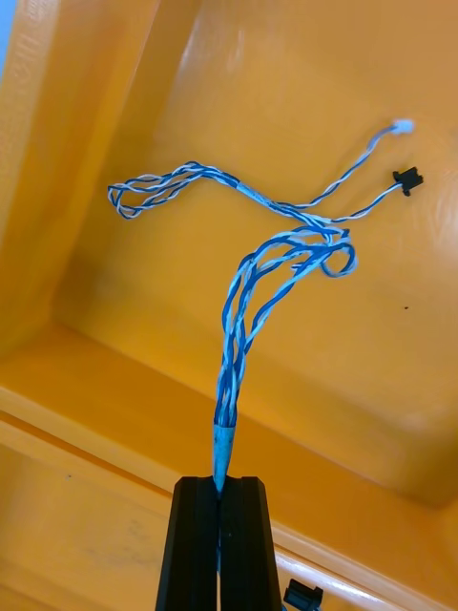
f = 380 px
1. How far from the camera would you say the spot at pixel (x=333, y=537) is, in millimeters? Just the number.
208
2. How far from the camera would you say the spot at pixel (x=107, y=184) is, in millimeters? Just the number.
211
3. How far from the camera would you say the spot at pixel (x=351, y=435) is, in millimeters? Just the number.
250
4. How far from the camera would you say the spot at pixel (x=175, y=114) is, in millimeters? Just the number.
193
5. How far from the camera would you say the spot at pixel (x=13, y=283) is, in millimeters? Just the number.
186
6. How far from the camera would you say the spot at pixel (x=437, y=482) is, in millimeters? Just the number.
255
